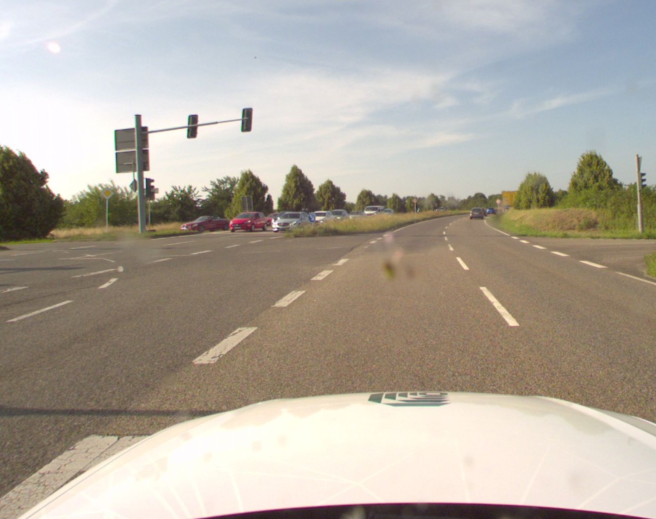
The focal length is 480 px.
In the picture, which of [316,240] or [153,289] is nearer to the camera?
[153,289]

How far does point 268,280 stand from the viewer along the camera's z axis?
1114 centimetres

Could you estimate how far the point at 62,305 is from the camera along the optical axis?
8.95 m

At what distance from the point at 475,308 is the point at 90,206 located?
204ft

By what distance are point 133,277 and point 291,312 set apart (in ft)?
21.0

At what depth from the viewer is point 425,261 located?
14133 millimetres

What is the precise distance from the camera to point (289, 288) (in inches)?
392

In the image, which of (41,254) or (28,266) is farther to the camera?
(41,254)

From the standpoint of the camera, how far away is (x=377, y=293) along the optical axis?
350 inches

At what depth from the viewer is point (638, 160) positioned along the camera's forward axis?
21.8 m

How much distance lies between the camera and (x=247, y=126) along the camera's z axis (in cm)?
2870

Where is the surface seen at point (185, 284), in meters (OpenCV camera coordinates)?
(-2.90, 0.48, 11.00)

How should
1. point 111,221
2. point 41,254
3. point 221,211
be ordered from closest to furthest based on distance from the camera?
point 41,254
point 111,221
point 221,211

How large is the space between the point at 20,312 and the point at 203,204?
75.9m

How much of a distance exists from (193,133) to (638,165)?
81.5 feet

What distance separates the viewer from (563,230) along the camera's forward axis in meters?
28.1

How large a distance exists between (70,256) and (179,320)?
1377cm

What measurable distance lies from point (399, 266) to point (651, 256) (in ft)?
22.2

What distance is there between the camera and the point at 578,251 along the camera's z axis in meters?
16.1

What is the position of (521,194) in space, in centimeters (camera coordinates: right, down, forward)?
(3031, -981, 7119)

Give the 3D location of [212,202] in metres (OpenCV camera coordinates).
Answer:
(-17.69, -9.20, 80.77)

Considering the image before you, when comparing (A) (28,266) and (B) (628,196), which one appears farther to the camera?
(B) (628,196)

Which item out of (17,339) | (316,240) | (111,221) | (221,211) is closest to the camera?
(17,339)
